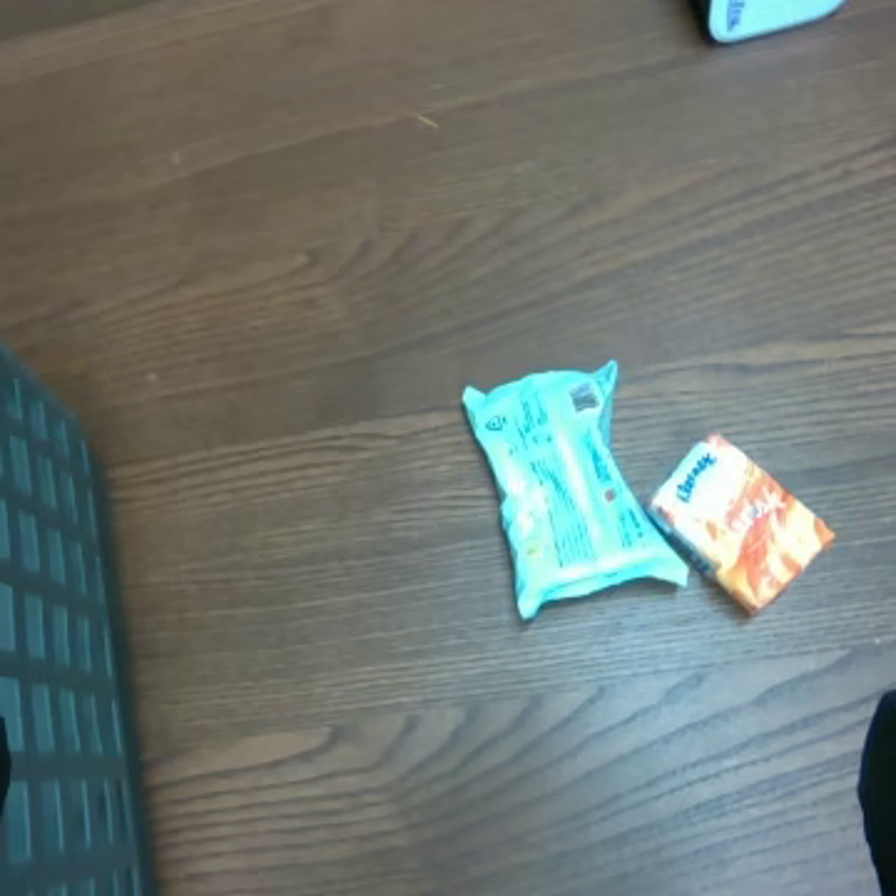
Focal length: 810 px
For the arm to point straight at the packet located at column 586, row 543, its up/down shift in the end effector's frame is 14.1 cm down.
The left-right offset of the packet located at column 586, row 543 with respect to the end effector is 8.0 cm right.
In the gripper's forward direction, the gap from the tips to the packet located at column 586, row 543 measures 26.1 cm.
